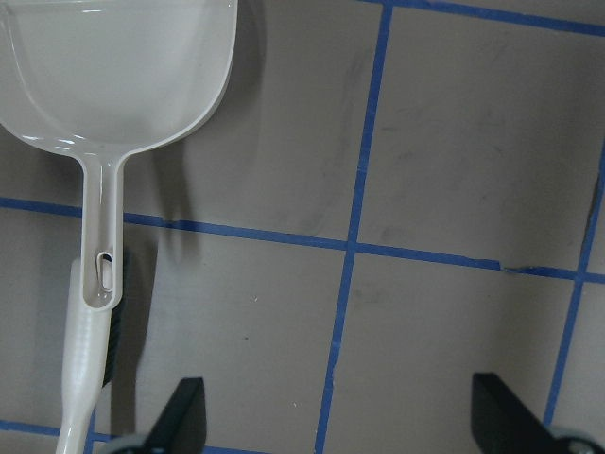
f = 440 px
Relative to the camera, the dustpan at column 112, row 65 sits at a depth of 42 cm.
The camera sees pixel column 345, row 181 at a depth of 43 cm.
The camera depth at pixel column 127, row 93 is 42 cm.
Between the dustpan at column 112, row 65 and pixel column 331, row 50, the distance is 21 cm.
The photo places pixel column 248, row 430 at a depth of 46 cm.
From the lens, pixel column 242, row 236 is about 44 cm away.
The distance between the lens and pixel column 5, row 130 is 42 cm.
